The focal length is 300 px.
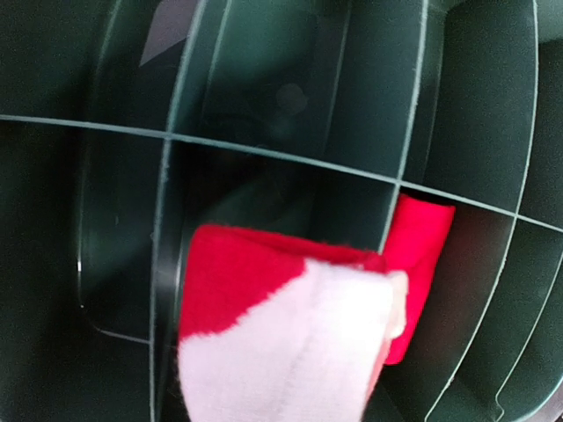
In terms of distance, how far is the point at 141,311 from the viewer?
142 millimetres

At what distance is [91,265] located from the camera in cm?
13.3

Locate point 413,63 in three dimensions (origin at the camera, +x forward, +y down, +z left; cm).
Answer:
(7.1, -4.1, -3.8)

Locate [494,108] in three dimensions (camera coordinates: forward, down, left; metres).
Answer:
(0.100, -0.044, -0.094)

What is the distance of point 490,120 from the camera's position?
0.103 meters

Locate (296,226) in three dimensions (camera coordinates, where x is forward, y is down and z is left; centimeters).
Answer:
(14.5, 0.7, -1.1)

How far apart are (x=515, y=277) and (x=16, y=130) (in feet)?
0.787

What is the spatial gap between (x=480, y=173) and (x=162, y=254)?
125mm

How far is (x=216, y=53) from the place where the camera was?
0.121m

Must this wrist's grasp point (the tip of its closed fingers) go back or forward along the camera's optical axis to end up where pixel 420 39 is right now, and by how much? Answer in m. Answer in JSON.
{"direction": "back", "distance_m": 0.023}

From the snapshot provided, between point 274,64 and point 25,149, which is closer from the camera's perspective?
point 25,149

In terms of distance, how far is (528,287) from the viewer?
0.118 m

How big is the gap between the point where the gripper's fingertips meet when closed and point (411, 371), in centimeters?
8.1

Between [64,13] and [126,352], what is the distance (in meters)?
0.159

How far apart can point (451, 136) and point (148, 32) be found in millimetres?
153

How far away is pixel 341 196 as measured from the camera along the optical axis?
0.363 feet

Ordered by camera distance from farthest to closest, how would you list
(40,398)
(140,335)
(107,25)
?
1. (140,335)
2. (107,25)
3. (40,398)

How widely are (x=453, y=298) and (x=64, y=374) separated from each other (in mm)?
177

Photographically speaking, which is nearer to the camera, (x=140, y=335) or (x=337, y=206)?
(x=337, y=206)

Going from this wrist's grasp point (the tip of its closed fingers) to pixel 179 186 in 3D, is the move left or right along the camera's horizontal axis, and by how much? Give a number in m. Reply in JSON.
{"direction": "left", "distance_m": 0.033}

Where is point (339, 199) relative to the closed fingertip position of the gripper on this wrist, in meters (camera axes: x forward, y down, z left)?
(0.022, -0.057, -0.023)

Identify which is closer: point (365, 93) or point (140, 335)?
point (365, 93)

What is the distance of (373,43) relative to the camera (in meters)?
0.098

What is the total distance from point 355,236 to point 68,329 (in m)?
0.145

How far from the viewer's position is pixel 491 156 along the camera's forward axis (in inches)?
4.00

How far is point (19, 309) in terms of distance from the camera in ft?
0.284

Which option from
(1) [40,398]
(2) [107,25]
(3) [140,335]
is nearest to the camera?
(1) [40,398]
